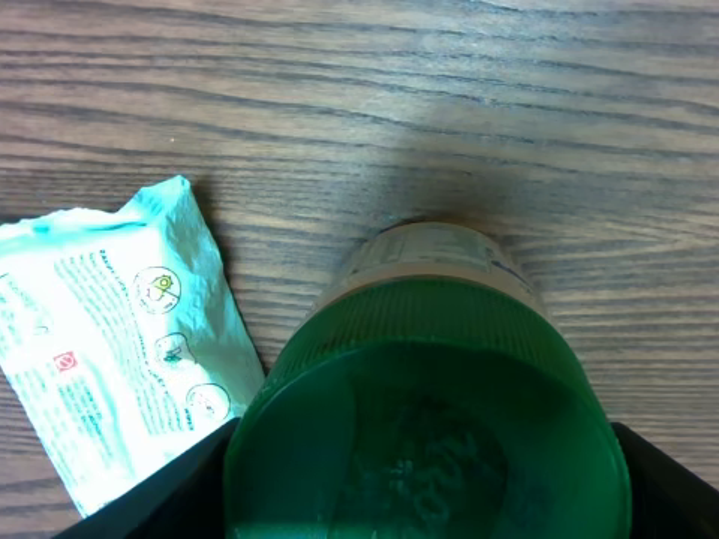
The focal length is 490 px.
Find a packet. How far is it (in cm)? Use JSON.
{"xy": [96, 291], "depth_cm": 13.2}
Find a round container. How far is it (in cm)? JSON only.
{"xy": [426, 431], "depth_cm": 7.3}
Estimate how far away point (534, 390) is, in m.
0.070
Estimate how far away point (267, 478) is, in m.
0.073
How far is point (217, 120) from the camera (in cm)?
14.7
